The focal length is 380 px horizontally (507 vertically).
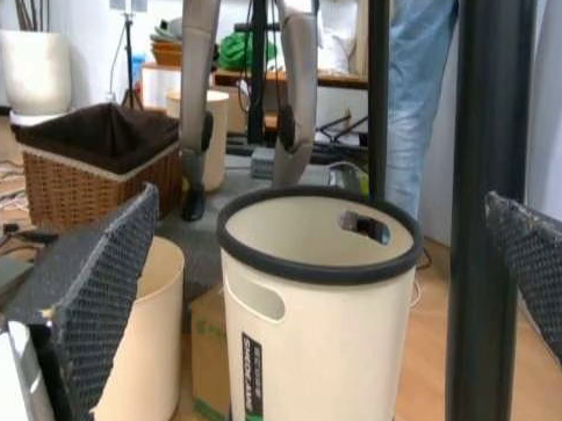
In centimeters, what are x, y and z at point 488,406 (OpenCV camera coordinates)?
(16.0, 11.3, 29.0)

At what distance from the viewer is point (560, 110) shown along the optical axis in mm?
1029

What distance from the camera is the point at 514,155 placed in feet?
0.857

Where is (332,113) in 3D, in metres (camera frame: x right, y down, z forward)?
(0.334, -0.470, 2.386)

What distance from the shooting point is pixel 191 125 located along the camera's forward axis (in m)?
1.042

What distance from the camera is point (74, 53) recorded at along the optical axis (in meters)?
2.704

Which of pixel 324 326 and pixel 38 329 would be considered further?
pixel 324 326

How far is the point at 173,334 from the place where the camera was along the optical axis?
2.302ft

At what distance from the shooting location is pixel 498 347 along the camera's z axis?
28.3 cm

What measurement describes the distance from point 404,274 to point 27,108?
2731 mm

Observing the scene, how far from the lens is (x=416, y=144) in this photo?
3.751ft

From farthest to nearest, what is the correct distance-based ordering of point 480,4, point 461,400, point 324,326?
1. point 324,326
2. point 461,400
3. point 480,4

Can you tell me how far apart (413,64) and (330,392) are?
0.924m

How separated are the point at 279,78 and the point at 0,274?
1641 millimetres

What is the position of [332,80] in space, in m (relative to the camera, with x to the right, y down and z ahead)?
(0.317, -0.593, 2.255)

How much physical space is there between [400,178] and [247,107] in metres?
1.142

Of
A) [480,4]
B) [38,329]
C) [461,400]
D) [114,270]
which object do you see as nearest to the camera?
[38,329]

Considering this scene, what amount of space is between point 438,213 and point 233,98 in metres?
1.160

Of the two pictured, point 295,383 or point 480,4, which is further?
point 295,383

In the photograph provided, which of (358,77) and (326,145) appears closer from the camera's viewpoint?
(326,145)

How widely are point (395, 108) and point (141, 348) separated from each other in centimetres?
87.3

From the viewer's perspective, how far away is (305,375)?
0.365 m

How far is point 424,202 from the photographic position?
1.516 m
